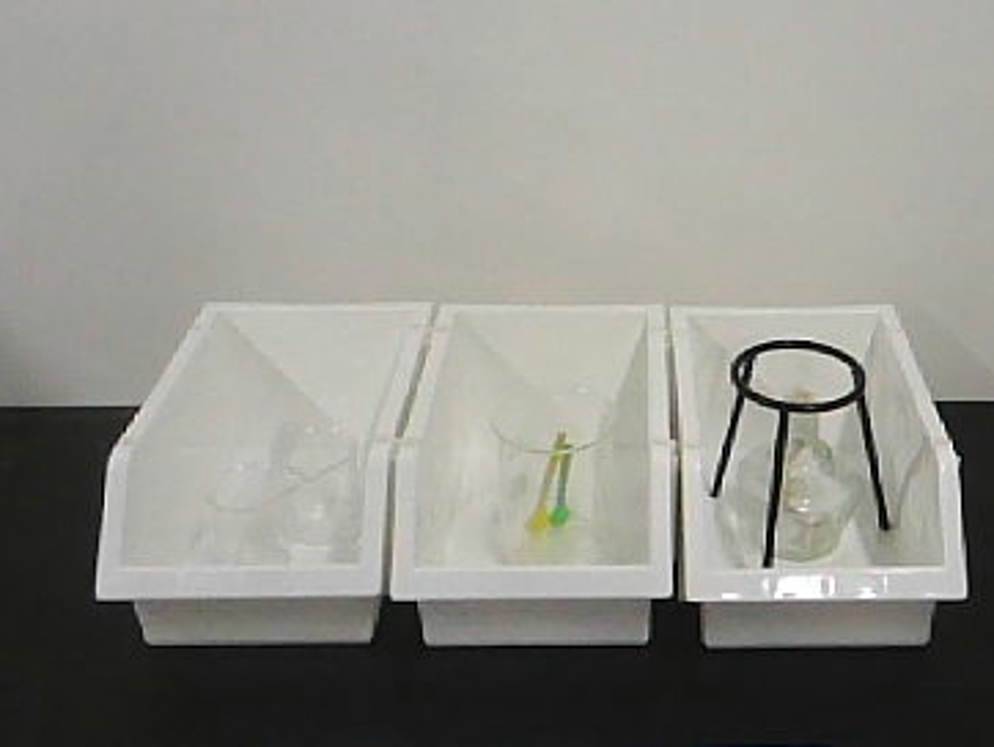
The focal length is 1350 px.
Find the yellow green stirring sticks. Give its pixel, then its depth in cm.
(553, 509), 85.8 cm
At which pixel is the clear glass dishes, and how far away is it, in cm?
(300, 503), 87.7 cm
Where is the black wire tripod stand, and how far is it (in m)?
(742, 388), 0.933 m
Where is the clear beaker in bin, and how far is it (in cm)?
(547, 509), 85.9 cm
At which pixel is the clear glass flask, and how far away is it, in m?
(811, 473), 0.850 m
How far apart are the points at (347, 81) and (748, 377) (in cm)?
33.9
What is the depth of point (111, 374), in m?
1.017
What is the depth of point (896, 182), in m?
0.947
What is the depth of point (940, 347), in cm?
99.9
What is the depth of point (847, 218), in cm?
96.3
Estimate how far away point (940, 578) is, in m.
0.743
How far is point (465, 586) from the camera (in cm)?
73.9
